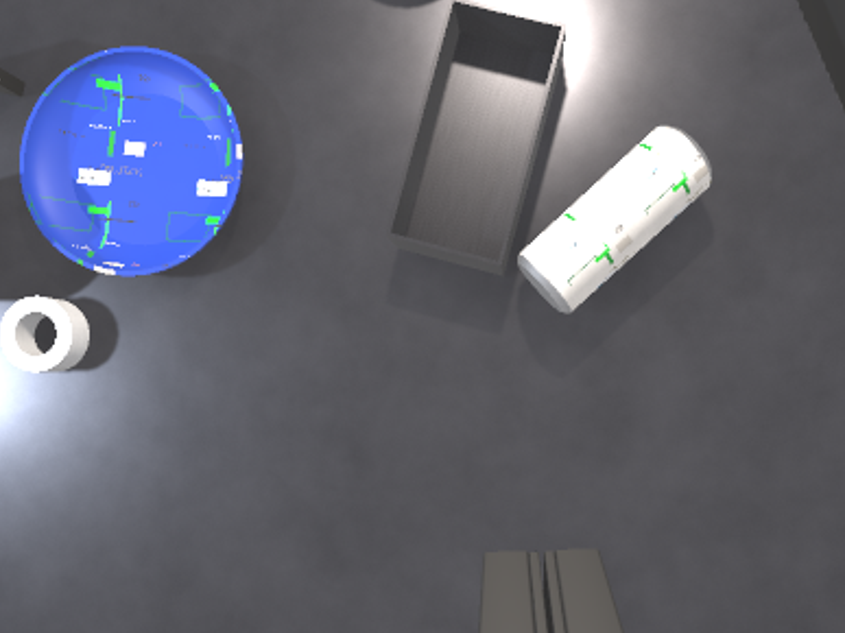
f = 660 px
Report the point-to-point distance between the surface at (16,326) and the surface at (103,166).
5 in
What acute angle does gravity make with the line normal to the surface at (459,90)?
0°
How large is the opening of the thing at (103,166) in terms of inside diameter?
6 in
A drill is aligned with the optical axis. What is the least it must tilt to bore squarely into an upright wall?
79°
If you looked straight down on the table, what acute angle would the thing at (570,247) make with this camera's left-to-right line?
42°
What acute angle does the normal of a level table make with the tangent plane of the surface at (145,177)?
90°
